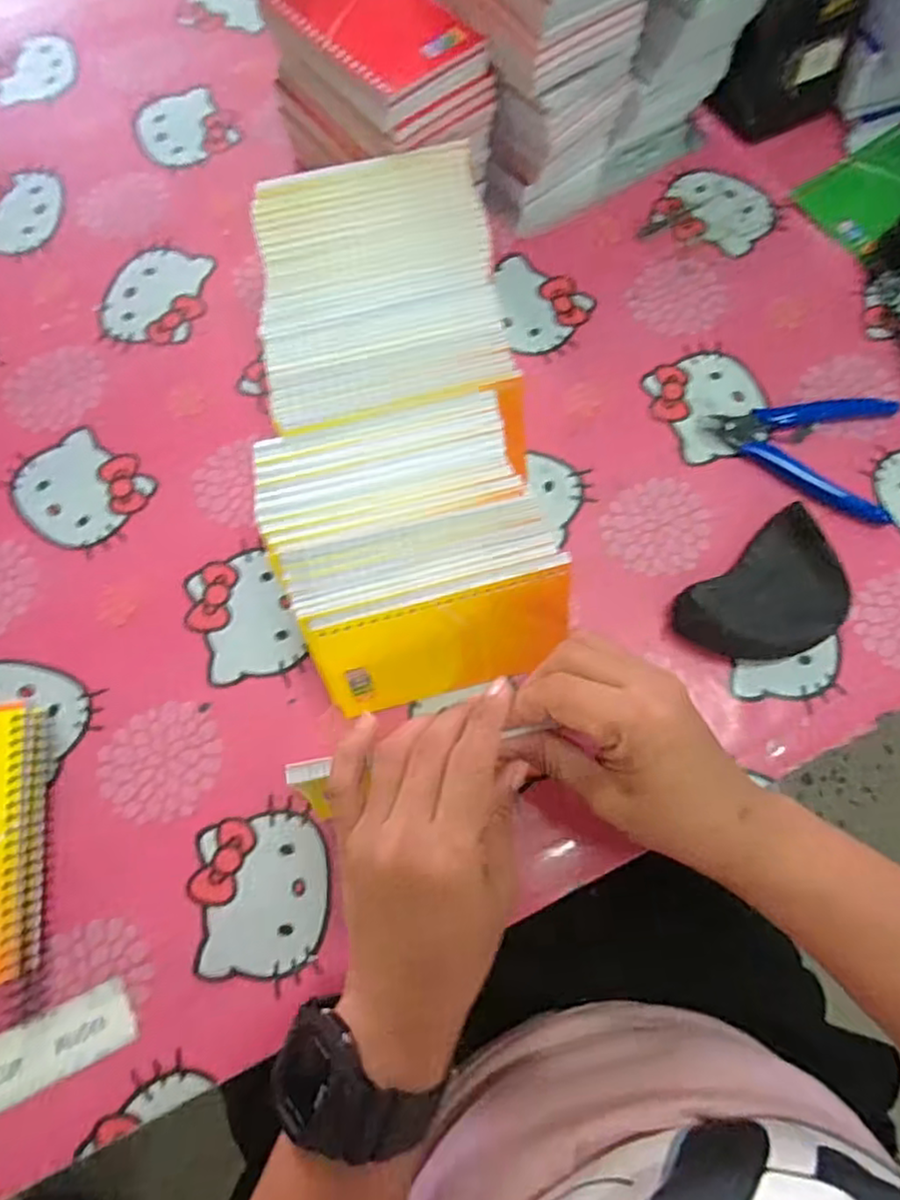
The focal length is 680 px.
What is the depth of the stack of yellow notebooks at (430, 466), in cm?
39.6
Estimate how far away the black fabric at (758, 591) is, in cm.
39.1
